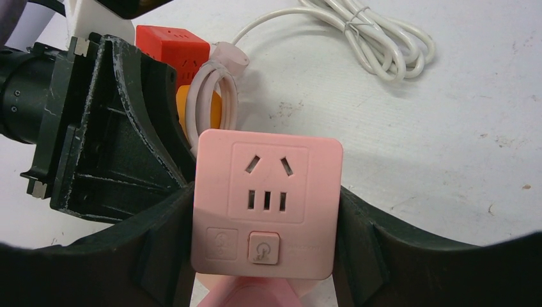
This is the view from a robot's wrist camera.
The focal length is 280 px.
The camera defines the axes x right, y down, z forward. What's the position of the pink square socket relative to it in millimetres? (-1, 16, 107)
